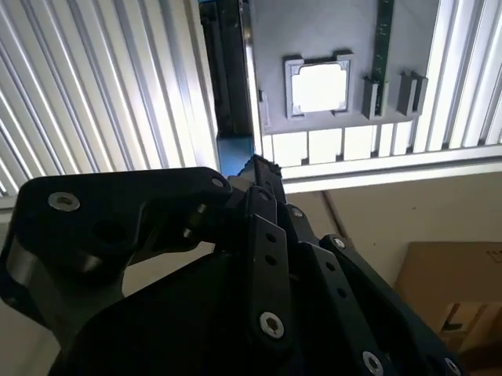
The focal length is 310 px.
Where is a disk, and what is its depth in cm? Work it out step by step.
Location: (234, 153)
Endpoints: (219, 157), (253, 154)
Span in the image = √((253 − 219)² + (157 − 154)²) = 34 px
Real span ≈ 1.9 cm
Distance from the camera = focal length × real span ÷ span in the image = 310 × 1.9 ÷ 34 = 17.3 cm
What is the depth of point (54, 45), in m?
0.285
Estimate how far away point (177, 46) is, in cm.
28.7
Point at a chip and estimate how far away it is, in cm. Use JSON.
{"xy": [318, 87], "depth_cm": 28.6}
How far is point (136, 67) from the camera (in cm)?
29.7
